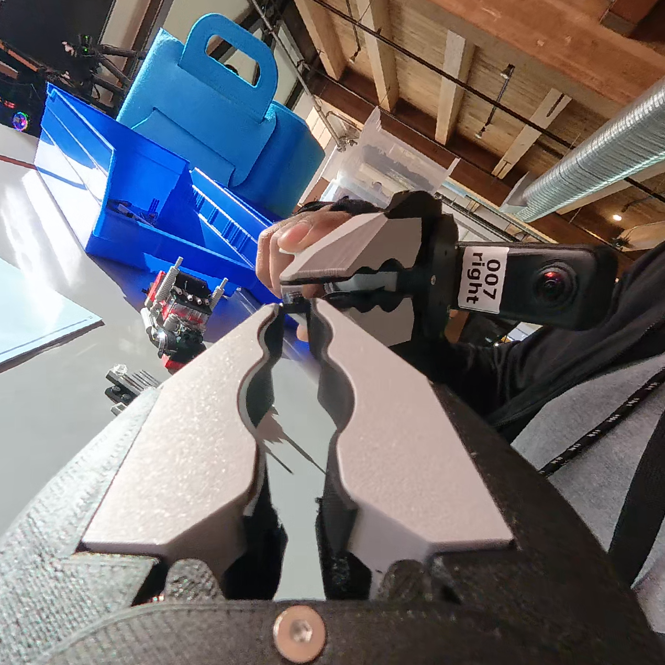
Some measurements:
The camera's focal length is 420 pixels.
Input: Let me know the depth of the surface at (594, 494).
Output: 0.24 m
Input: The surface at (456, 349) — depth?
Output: 0.41 m
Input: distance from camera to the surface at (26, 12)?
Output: 3.39 m
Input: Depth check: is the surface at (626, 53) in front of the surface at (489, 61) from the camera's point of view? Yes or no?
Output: Yes
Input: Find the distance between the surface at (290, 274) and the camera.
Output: 0.16 m
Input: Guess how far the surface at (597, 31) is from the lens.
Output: 3.37 m
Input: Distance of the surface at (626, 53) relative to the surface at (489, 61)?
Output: 2.05 m
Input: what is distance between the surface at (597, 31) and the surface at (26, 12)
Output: 4.48 m
